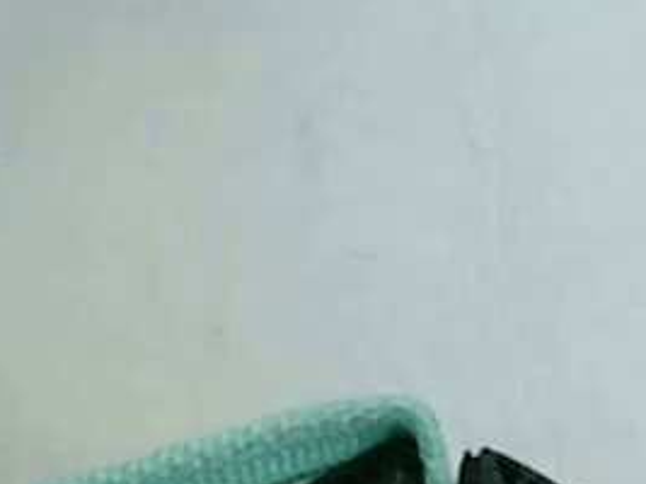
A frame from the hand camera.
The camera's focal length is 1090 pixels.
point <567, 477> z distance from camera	29 centimeters
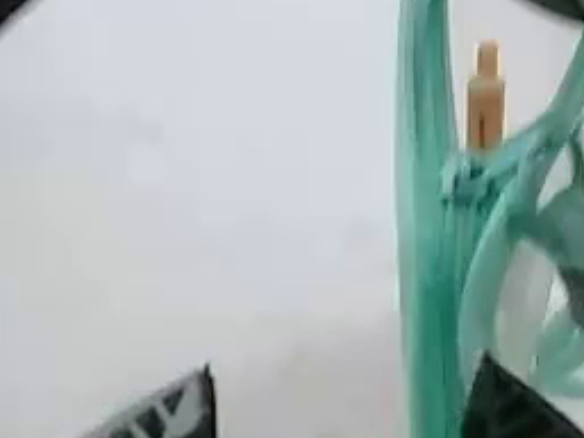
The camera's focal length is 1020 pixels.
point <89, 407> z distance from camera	39 centimeters
